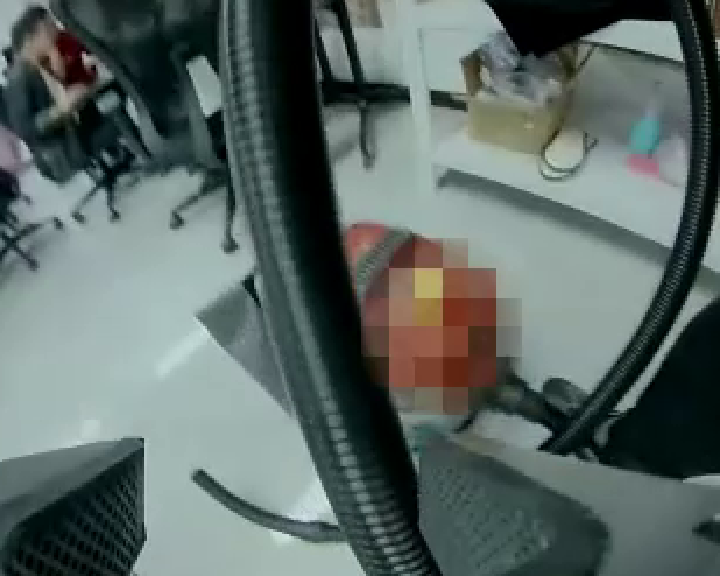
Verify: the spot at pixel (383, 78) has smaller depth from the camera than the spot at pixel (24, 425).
no
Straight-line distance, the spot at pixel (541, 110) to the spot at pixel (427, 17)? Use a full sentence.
The segment joining the spot at pixel (541, 110) and the spot at pixel (427, 17) has a length of 38.8 centimetres.
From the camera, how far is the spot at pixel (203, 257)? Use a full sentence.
Seen from the camera, the spot at pixel (203, 257) lies at a depth of 127.5 centimetres.
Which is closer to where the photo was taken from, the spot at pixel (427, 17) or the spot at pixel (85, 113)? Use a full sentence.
For the spot at pixel (427, 17) versus the spot at pixel (85, 113), closer to the camera is the spot at pixel (427, 17).
